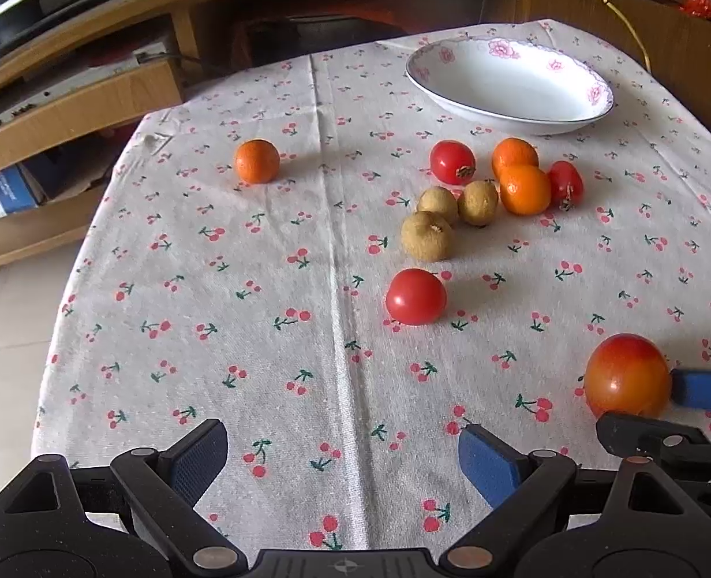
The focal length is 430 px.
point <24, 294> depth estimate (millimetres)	643
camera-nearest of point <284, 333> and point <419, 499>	point <419, 499>
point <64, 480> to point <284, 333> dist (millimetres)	151
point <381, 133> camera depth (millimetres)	331
